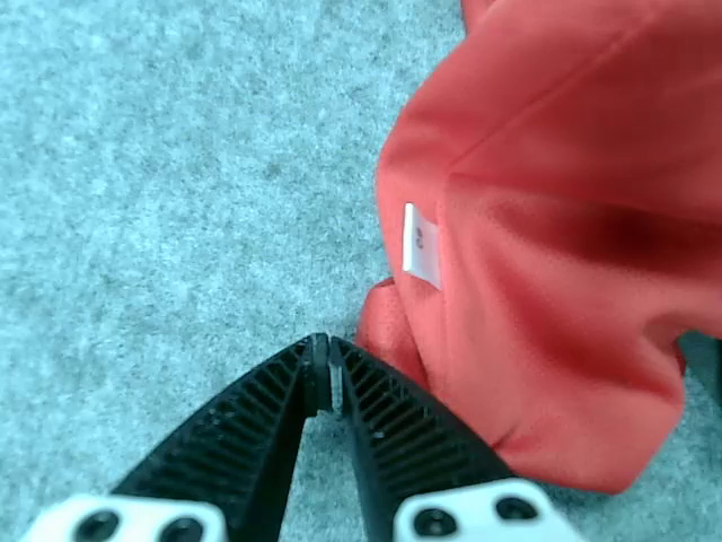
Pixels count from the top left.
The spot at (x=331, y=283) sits 5.5 inches from the camera.
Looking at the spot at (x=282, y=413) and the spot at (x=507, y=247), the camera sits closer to the spot at (x=282, y=413).
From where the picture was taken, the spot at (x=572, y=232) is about 4.9 inches away.
